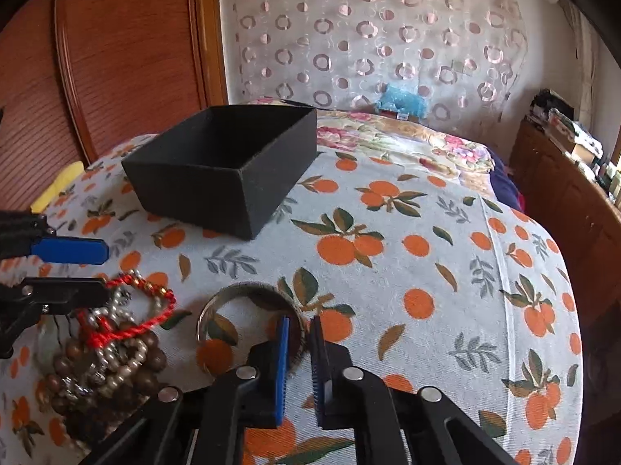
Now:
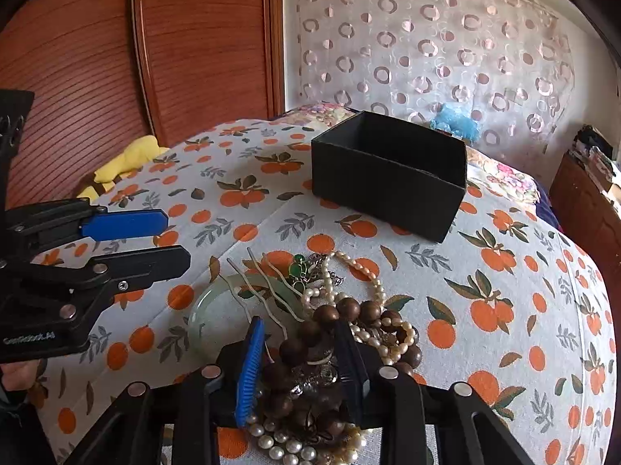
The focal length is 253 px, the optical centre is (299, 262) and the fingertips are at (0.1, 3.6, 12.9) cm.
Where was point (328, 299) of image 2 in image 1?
[102, 323]
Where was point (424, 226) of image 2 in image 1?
[230, 224]
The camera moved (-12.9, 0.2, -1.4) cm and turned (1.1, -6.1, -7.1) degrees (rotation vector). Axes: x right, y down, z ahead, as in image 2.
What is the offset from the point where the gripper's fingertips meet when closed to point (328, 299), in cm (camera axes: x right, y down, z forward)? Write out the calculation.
In image 1: (102, 323)
Lens distortion: too large to triangulate
Estimated depth ≈ 15.2 cm
Right of the camera = (x - centre x) * depth / focal length = (328 - 299) * 15.2 / 253 = 1.7 cm
Down from the camera = (y - centre y) * depth / focal length = (299 - 262) * 15.2 / 253 = 2.2 cm
From the fingertips = (right, down, depth) - fingertips = (1.7, 2.2, 15.2) - (0.1, 3.6, 12.9) = (1.6, -1.4, 2.3) cm
Between the fingers? no
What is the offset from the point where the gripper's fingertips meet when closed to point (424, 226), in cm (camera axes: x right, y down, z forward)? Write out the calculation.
In image 1: (230, 224)
Lens distortion: too large to triangulate
Estimated depth ≈ 18.5 cm
Right of the camera ≈ 10.1 cm
Down from the camera ≈ -2.9 cm
From the fingertips = (right, down, depth) - fingertips = (10.1, -2.9, 18.5) - (0.1, 3.6, 12.9) = (10.0, -6.5, 5.6) cm
Between the fingers? no
